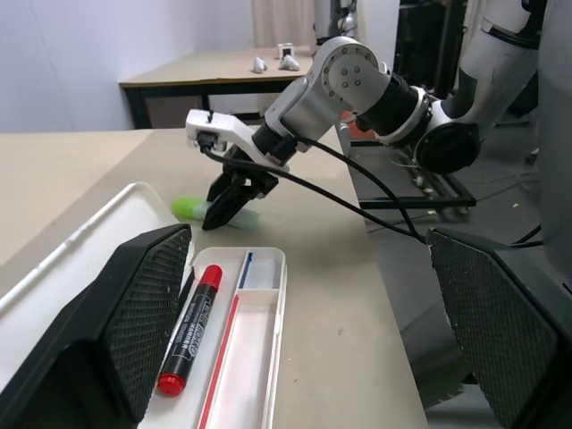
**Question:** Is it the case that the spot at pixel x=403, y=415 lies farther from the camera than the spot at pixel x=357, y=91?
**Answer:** No

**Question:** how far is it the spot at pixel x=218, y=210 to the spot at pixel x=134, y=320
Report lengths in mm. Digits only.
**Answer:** 333

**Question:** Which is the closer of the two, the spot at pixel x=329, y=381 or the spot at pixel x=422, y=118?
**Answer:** spot at pixel x=329, y=381

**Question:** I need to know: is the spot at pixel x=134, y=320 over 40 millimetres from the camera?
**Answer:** Yes

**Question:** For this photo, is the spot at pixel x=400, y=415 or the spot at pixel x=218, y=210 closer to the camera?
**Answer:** spot at pixel x=400, y=415

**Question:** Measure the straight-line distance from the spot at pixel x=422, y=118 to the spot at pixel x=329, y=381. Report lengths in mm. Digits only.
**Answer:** 263

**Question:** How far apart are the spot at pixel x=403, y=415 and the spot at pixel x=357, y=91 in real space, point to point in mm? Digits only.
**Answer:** 269

